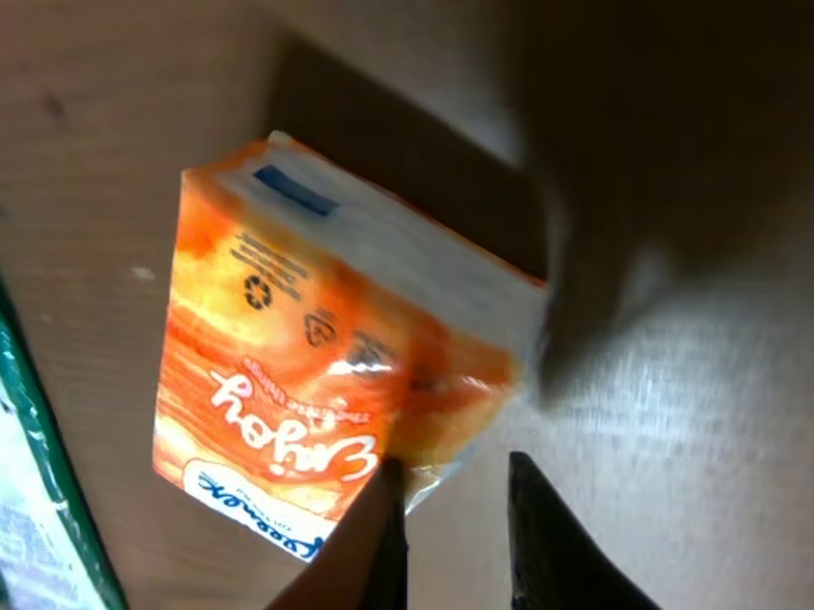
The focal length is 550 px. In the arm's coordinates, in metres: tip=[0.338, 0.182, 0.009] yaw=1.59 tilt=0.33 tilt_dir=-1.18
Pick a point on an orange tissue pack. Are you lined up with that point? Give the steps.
Orange tissue pack: at (353, 324)
Spot straight below the gripper: (474, 424)
Offset right in the picture ~ -0.012 m
Offset up in the picture ~ 0.037 m
Picture right, in the arm's axes = (cos(yaw), sin(yaw)) = (cos(1.59), sin(1.59)) = (-0.019, 1.000)
Picture up, in the arm's axes = (-sin(yaw), cos(yaw)) = (-1.000, -0.019)
Move = offset right * picture right + offset up * picture up = -0.012 * (-0.019, 1.000) + 0.037 * (-1.000, -0.019) = (-0.037, -0.013) m
Goal = tip + move = (0.338, 0.182) + (-0.037, -0.013) = (0.301, 0.169) m
Length of the move = sqrt((-0.037)**2 + (-0.013)**2) = 0.039 m
Lined up (within 0.02 m)? 0.039 >= 0.02, so no
